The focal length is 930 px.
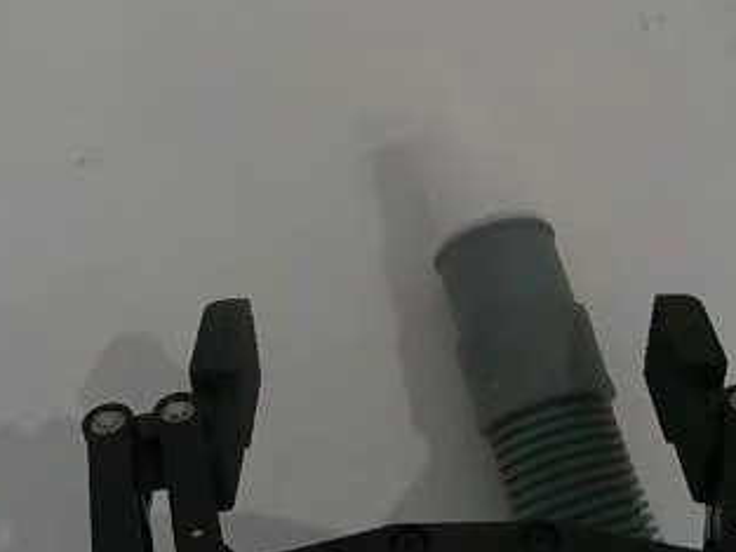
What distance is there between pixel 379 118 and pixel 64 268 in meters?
0.090

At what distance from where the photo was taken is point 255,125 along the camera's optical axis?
251mm

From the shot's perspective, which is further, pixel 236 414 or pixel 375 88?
pixel 375 88

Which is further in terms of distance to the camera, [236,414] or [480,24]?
[480,24]

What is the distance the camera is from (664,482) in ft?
0.675

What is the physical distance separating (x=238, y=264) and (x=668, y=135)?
119 mm

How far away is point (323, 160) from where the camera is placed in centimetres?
24.5

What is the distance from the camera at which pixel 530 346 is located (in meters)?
0.200

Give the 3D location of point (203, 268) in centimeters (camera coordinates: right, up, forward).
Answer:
(-4.1, 0.2, 23.4)

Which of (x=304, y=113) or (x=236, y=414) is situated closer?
(x=236, y=414)

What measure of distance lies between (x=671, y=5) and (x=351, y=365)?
0.143 metres

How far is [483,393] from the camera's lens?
20.4cm

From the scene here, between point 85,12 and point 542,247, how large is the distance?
152mm

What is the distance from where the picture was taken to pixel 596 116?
0.247 metres

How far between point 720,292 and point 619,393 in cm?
3.8

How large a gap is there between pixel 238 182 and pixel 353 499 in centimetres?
8.8

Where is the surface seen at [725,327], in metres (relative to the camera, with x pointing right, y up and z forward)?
(0.086, -0.012, 0.220)

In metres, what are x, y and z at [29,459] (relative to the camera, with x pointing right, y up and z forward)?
(-0.076, -0.041, 0.216)

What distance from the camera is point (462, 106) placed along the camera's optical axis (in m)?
0.250

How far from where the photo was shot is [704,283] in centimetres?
22.5

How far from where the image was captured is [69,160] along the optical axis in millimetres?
249
